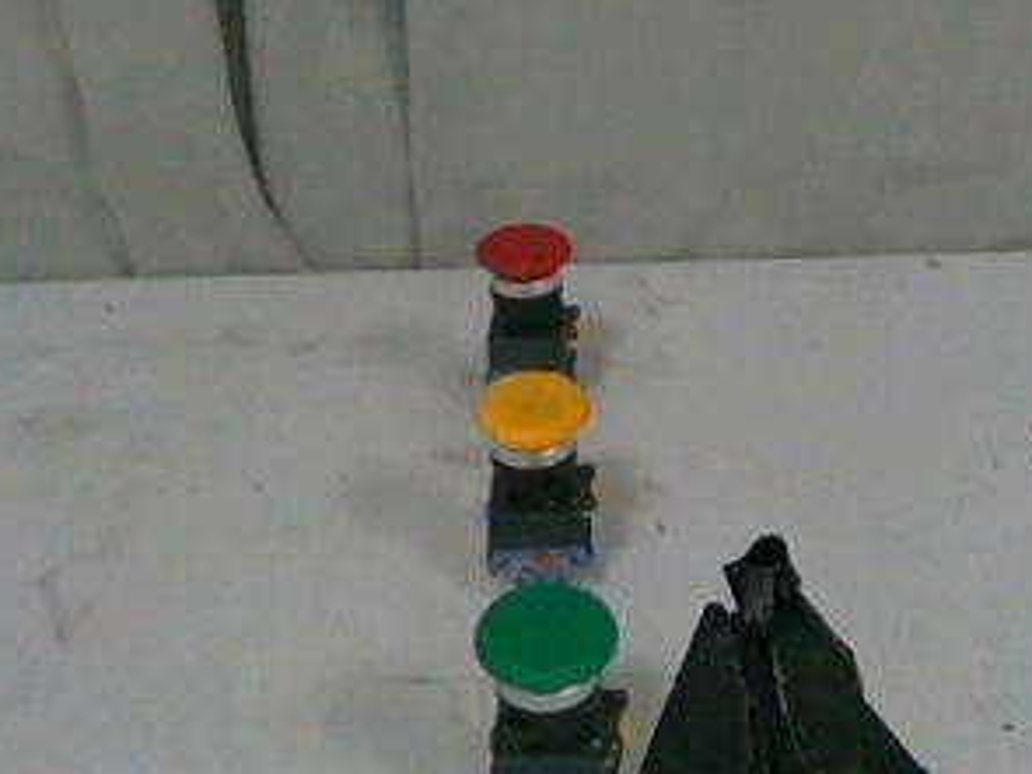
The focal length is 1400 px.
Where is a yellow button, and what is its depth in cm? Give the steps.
Pixel: (533, 408)
Edge pixels: (477, 413), (585, 413)
Apparent size = 585 - 477 = 108 px
Real size: about 3.5 cm
Depth = focal length * real size / apparent size = 1400 * 3.5 / 108 = 45.4 cm
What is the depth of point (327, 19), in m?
0.590
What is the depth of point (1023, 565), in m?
0.496
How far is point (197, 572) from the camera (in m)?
0.508
